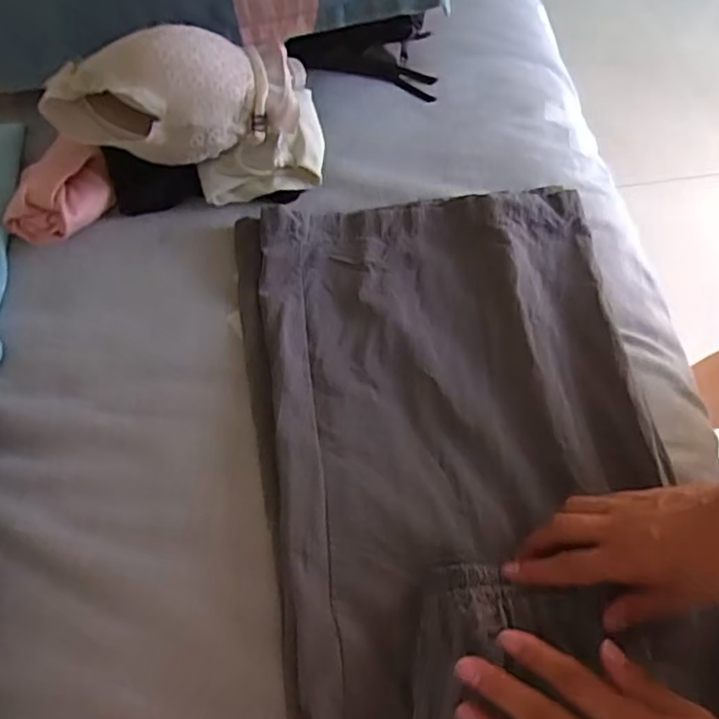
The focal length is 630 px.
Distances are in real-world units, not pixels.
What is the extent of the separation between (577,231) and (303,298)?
23.9cm

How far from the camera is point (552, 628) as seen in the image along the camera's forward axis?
401mm

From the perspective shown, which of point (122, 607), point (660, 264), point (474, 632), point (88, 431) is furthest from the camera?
point (660, 264)

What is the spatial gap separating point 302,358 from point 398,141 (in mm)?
228

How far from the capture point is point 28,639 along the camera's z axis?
40.5 cm

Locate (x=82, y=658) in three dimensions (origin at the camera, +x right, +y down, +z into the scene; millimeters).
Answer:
(-179, 193, 405)

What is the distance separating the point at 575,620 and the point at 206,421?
0.285 metres

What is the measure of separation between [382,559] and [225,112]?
1.108 ft

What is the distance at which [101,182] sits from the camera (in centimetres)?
51.5

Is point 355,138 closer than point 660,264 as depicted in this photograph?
Yes

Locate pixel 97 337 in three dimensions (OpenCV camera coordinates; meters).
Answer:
(-0.204, -0.017, 0.486)

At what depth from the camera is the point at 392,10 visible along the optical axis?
19.13 inches

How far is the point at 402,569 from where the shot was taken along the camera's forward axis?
1.401ft

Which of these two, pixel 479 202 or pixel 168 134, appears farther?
pixel 479 202

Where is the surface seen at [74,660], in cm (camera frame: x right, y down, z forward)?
(-18.4, 19.4, 40.4)

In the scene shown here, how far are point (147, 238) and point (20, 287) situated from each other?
0.104 m

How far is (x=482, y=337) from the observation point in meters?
0.492

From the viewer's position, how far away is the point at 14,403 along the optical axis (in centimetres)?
46.2

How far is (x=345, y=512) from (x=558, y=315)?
23.1 cm

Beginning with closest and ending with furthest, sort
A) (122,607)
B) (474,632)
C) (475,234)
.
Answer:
1. (474,632)
2. (122,607)
3. (475,234)

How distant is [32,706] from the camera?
15.46 inches

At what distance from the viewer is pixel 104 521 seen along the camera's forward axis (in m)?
0.435

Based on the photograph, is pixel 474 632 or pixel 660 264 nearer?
pixel 474 632
